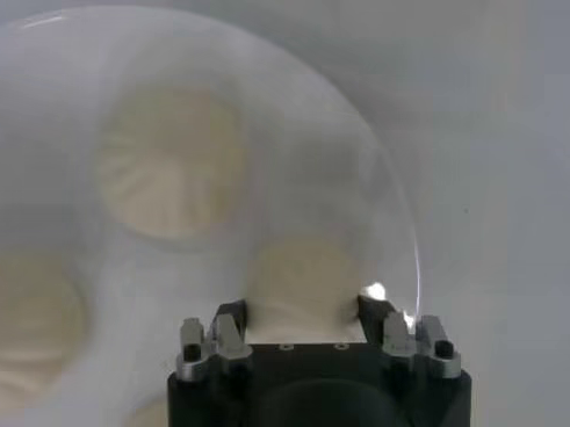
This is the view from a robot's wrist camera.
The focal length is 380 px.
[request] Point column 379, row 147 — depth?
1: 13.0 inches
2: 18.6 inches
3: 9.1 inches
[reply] 3
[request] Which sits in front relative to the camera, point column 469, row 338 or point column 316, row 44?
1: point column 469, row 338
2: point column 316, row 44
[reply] 2
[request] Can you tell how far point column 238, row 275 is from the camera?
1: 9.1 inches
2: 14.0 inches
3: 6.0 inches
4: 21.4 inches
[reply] 1
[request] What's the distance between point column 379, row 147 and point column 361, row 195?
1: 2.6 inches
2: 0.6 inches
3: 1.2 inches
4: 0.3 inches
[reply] 3
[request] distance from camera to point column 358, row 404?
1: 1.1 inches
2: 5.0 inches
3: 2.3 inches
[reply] 2
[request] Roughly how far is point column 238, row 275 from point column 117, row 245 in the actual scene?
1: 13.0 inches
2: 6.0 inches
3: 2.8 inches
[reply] 3
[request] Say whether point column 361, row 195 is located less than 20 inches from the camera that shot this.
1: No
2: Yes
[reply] 2
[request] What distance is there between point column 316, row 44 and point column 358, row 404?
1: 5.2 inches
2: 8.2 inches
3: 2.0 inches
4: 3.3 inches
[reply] 2
